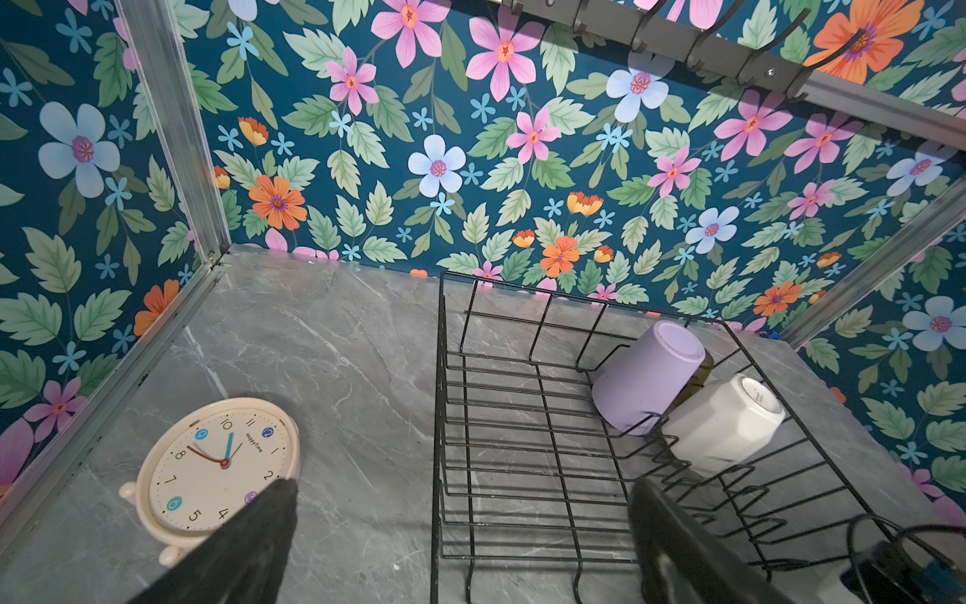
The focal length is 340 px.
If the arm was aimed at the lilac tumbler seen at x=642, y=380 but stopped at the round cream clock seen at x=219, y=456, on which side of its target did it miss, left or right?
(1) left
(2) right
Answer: 1
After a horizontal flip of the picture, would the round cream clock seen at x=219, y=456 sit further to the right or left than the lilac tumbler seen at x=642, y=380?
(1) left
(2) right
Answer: 2
